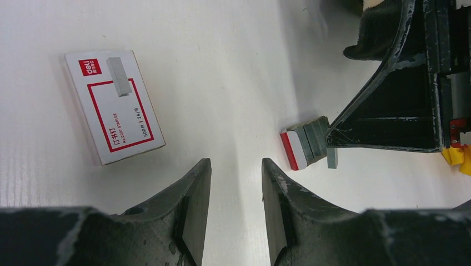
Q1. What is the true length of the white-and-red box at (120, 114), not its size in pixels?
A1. Approximately 0.068m.

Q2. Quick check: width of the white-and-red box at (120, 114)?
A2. 0.038m, roughly.

